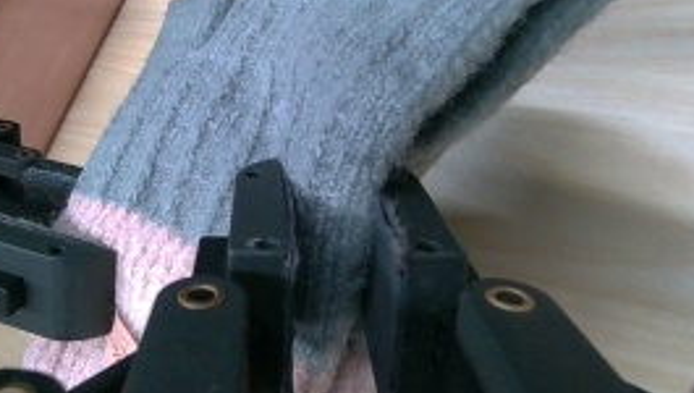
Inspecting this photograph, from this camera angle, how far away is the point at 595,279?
6.47 inches

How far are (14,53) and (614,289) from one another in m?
0.311

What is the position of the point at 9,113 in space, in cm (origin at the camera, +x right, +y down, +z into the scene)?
(-19.6, -4.8, 30.4)

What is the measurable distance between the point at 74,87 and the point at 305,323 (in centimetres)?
31.0

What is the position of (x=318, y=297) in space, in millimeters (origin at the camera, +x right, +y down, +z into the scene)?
(-5, 16, 90)

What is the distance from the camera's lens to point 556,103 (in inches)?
7.30

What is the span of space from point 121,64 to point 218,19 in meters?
0.217

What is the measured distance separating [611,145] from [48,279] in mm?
154

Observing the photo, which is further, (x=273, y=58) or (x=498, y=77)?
(x=273, y=58)

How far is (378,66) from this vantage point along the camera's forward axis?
0.308ft

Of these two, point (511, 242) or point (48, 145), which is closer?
point (511, 242)

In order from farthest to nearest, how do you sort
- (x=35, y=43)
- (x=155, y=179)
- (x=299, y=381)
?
(x=35, y=43)
(x=155, y=179)
(x=299, y=381)

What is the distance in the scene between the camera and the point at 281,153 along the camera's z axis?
9.9 cm

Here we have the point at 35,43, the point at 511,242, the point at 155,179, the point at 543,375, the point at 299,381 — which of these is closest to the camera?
the point at 543,375

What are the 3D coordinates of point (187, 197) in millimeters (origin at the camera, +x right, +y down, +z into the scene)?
(-32, 0, 110)

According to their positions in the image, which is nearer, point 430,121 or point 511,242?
point 430,121

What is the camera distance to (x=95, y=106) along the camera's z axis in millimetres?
326

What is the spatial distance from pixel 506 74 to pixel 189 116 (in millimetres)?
64

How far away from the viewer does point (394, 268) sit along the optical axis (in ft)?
0.250

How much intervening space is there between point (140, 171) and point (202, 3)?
53 millimetres

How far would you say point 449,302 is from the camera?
7.5 cm

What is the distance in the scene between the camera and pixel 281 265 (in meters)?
0.070

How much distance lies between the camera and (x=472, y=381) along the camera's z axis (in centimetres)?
6.8
